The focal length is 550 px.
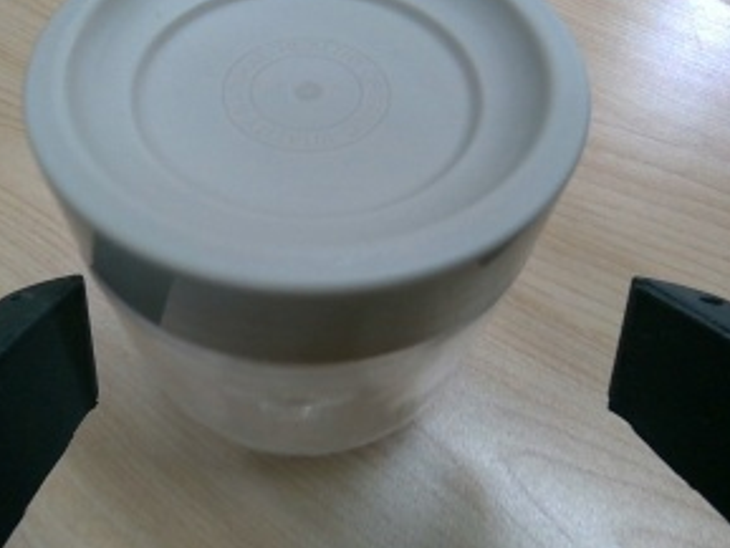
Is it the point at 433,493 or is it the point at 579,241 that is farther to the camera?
the point at 579,241

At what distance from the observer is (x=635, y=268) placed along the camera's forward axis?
17.2cm

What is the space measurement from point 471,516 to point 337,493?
0.031 m

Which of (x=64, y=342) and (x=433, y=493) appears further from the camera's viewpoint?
(x=433, y=493)

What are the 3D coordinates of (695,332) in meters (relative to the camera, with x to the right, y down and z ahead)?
(0.044, 0.008, 0.079)

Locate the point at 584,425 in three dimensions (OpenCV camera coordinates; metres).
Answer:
(0.055, 0.038, 0.146)

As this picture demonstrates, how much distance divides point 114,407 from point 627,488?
0.416ft

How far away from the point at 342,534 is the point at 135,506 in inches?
1.91

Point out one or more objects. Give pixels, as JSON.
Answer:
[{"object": "clear jar", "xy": [304, 215]}, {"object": "grey lid", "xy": [304, 102]}]

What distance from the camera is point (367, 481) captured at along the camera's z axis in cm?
13.3

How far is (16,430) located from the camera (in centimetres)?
6.5

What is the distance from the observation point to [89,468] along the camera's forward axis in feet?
0.413

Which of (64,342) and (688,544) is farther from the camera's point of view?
(688,544)

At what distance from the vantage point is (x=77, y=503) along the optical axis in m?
0.122

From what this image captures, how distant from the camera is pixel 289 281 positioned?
6.7cm

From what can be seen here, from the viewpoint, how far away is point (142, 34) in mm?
87

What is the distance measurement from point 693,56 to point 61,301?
24.5cm

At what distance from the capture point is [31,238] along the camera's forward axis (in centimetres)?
15.6
